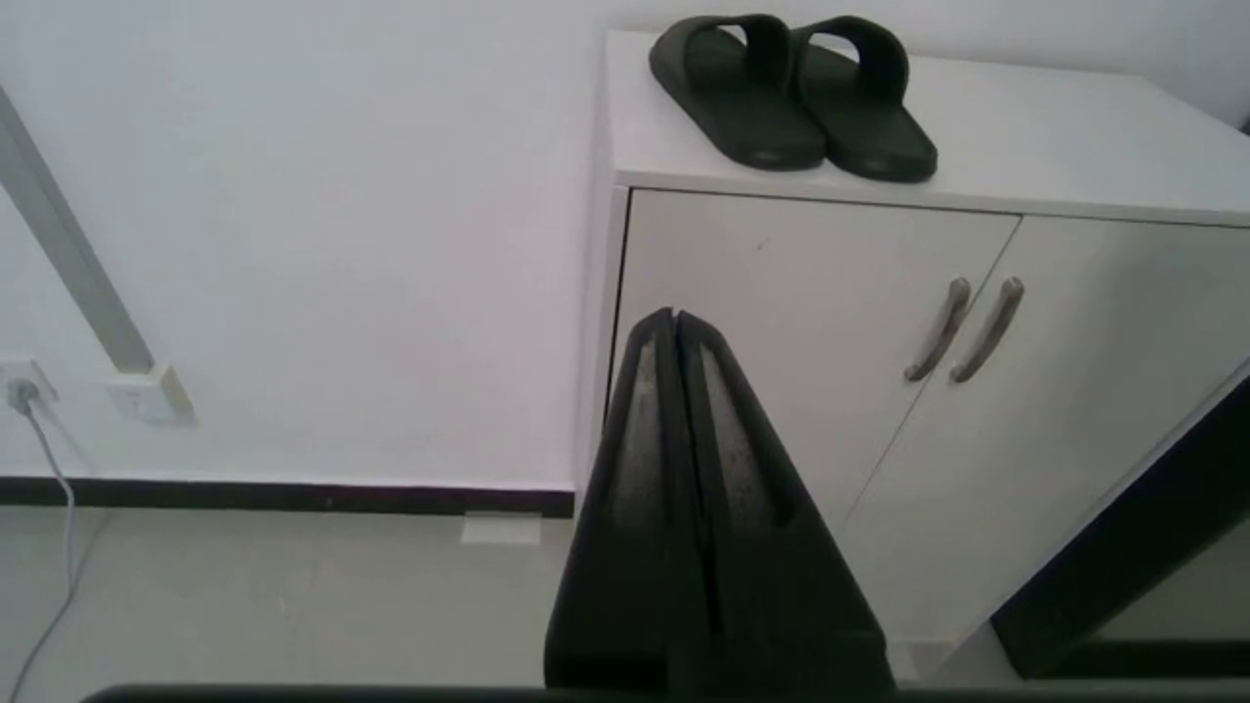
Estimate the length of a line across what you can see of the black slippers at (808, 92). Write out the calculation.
Actual size ≈ 14.8 cm
Endpoints: (655, 77), (904, 102)
Size in the image = √((904 − 655)² + (102 − 77)²) = 250 px
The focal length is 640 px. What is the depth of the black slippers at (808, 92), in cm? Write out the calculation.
Depth = focal length × actual size ÷ size in the image = 640 × 14.8 ÷ 250 = 37.9 cm
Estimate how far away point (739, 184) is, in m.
0.316
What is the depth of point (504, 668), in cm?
75.4
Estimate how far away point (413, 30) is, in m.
0.494
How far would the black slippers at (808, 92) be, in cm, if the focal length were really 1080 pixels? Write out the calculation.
Depth = focal length × actual size ÷ size in the image = 1080 × 14.8 ÷ 250 = 63.9 cm
